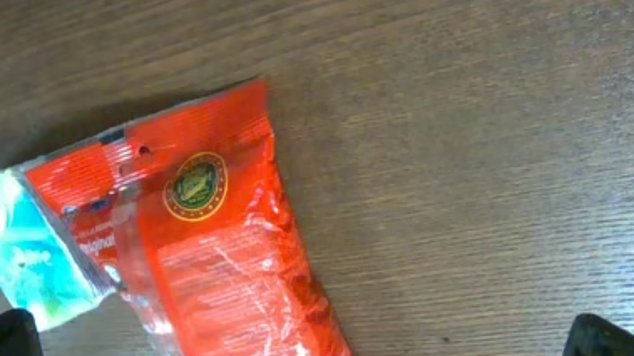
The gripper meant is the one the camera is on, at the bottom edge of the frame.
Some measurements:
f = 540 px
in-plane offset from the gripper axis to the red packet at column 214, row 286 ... 3 cm to the left and 7 cm down
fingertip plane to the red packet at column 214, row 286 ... 10 cm
